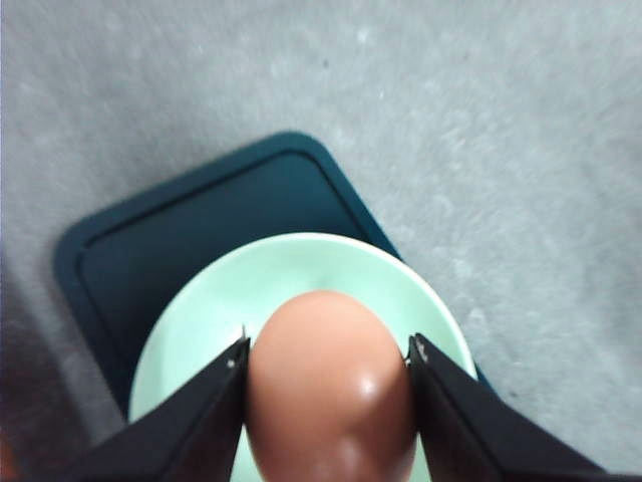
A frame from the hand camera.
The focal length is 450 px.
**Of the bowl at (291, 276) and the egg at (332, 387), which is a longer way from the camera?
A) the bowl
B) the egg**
A)

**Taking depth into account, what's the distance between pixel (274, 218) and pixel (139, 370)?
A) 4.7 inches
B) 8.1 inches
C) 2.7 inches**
A)

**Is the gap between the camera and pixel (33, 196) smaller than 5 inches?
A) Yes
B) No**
B)

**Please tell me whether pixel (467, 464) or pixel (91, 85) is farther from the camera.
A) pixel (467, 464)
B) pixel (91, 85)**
B)

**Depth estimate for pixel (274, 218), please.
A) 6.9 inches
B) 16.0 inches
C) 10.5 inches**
C)

